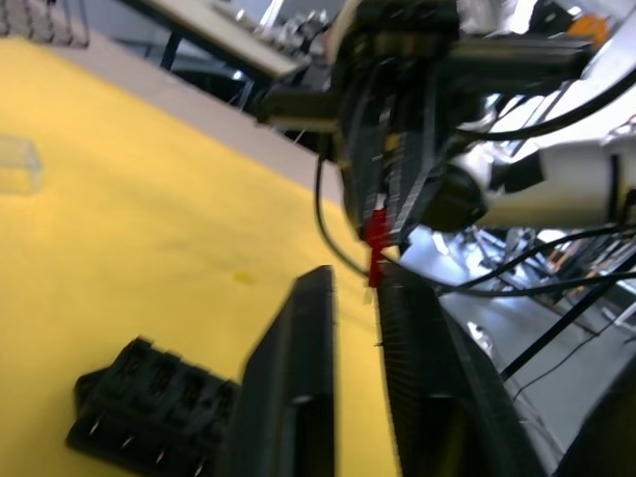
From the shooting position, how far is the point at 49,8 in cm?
61.0

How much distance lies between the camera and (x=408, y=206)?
10.5 cm

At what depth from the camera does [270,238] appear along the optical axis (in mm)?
376

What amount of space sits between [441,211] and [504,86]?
17.4 centimetres

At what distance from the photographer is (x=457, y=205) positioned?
1.030 ft

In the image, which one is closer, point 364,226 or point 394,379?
point 394,379

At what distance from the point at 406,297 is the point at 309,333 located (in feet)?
0.065

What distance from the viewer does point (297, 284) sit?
0.089 m

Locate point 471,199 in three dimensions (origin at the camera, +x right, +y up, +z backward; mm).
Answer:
(116, 30, -311)

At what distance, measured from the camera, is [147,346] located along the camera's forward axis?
185 millimetres

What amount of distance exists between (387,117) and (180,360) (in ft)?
0.464

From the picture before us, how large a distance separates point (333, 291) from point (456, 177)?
248 mm

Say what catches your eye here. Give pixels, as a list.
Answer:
- clear cover (6,164)

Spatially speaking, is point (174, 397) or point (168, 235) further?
point (168, 235)

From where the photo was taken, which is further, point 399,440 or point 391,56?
point 391,56

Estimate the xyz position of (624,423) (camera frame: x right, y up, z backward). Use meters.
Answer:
(0.179, -0.108, -0.238)

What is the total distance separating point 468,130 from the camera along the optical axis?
0.677ft

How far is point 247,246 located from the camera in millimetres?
347
